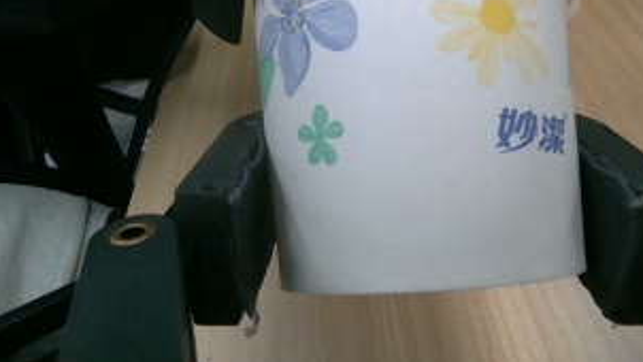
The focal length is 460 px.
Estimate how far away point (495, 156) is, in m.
0.069
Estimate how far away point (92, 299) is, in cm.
5.6
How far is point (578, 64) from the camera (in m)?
0.279
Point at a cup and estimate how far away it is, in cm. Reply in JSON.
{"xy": [409, 7], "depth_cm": 6.9}
